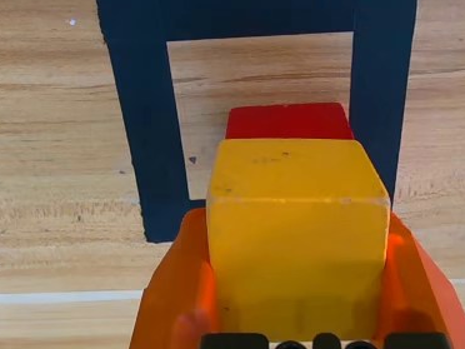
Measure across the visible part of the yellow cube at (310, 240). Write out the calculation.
Actual size ≈ 4.2 cm
Opposite edges: (209, 240), (386, 240)
Size in the image = 386 - 209 = 177 px
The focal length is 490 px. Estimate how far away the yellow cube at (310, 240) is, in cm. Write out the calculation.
Depth = focal length · actual size / size in the image = 490 · 4.2 / 177 = 11.6 cm
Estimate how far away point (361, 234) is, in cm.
11.4
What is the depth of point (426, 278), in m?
0.11
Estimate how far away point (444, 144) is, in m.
0.18
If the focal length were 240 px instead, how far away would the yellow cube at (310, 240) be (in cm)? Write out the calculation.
Depth = focal length · actual size / size in the image = 240 · 4.2 / 177 = 5.7 cm
